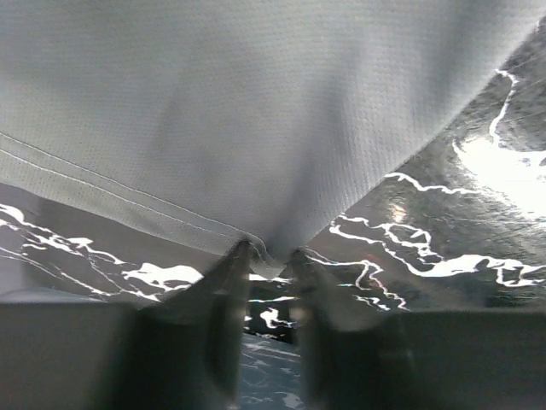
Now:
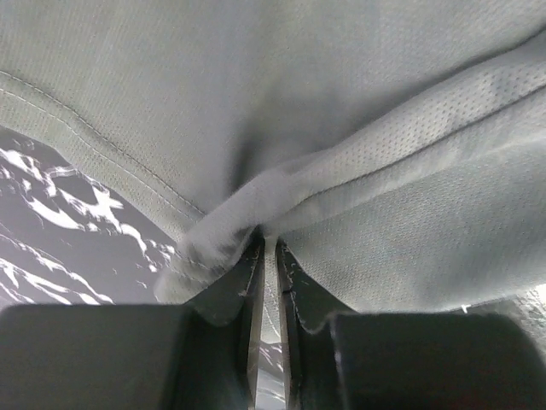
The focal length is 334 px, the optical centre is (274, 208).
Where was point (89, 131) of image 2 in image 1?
out of view
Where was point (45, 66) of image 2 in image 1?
out of view
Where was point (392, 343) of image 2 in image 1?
on the gripper
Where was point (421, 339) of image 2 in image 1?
on the gripper
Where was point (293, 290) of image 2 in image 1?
on the gripper
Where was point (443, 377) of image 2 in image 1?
on the gripper
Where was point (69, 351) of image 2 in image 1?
on the gripper
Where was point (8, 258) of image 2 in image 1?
out of view
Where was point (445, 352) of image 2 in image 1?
on the gripper
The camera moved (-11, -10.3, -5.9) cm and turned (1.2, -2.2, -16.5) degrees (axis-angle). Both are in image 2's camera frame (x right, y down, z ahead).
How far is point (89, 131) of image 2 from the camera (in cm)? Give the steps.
In image 1: out of view, so can't triangulate
Depth ~ 13.8 cm
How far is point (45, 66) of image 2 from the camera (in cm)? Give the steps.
In image 1: out of view, so can't triangulate
Depth ~ 12.5 cm
